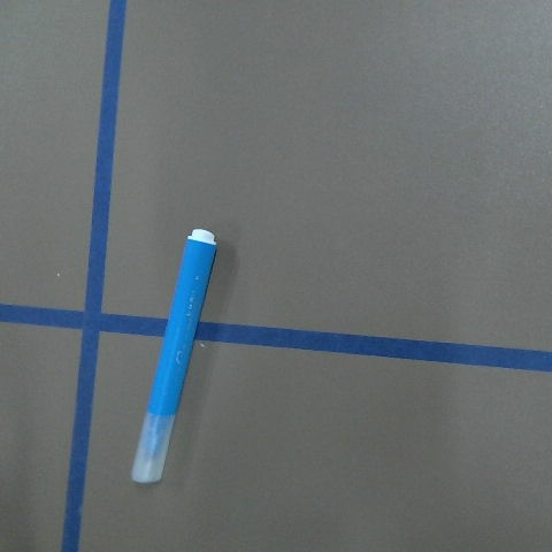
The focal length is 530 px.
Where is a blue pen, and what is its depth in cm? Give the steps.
Position in the image: (200, 250)
Endpoints: (143, 482), (204, 231)
Size in the image = √((204 - 143)² + (482 - 231)²) = 258 px
Real size ≈ 13.4 cm
Depth = focal length × real size / size in the image = 530 × 13.4 / 258 = 27.5 cm
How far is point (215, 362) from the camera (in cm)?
28.4
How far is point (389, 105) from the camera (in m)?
0.278
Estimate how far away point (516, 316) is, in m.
0.265
